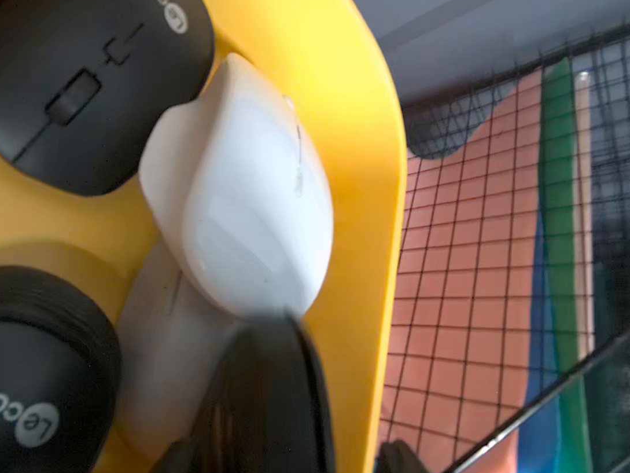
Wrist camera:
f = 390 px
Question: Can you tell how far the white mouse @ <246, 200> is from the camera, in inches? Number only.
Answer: 4.0

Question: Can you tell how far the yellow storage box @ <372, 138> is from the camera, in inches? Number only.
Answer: 7.3

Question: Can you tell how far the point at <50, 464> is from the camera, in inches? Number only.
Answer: 3.5

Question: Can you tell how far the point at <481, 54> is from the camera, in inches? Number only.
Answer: 10.0

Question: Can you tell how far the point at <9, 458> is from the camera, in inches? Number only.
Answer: 3.3

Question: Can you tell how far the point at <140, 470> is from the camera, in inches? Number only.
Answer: 4.9

